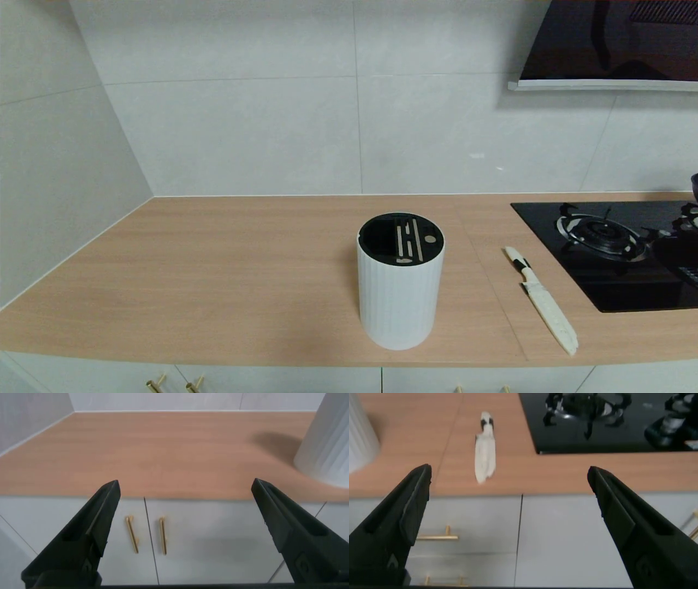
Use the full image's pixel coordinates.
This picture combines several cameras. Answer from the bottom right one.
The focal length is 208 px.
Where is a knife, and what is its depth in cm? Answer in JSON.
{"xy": [485, 457], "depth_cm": 39.2}
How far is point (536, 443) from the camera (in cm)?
44.6
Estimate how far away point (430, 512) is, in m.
0.424
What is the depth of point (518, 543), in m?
0.537
